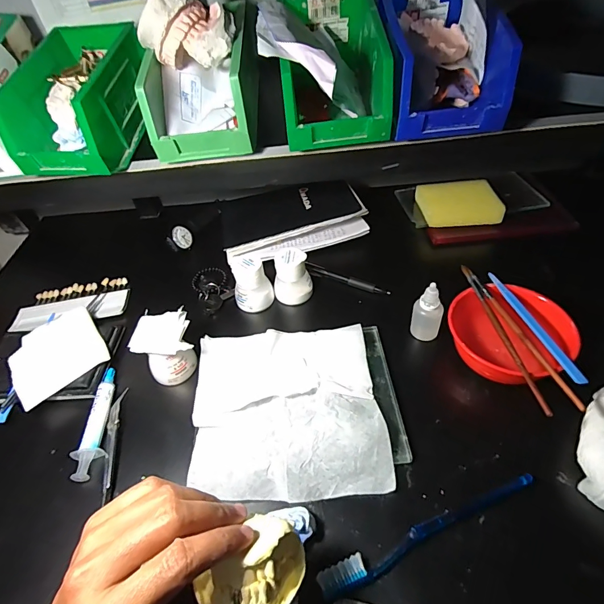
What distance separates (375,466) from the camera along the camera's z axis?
0.337m

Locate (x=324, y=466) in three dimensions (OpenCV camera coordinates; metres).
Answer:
(0.020, 0.145, 0.339)

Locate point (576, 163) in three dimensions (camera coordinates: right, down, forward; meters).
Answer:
(0.435, -0.221, 0.593)

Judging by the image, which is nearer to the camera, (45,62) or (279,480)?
(279,480)

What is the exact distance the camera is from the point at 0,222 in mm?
646

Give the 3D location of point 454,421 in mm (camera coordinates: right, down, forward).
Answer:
(146, 113, 368)

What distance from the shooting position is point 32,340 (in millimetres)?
450

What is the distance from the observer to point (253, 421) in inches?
14.26

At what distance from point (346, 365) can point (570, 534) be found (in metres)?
0.216

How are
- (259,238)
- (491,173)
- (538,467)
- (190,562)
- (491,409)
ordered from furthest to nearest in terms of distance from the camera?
(491,173)
(259,238)
(491,409)
(538,467)
(190,562)

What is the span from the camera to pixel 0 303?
0.523 metres

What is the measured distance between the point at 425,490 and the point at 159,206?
1.989 feet

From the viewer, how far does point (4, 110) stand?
13.54 inches

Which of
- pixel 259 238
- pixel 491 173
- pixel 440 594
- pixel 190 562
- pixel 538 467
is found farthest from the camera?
pixel 491 173

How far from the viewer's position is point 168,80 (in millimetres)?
378

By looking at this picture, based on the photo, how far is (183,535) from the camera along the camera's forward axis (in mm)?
209

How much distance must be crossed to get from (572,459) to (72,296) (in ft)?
2.004

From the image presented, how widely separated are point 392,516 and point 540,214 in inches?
18.38

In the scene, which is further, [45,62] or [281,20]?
[45,62]

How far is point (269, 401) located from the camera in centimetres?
37.9

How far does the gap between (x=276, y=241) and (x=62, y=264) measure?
352mm

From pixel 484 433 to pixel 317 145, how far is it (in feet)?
1.036
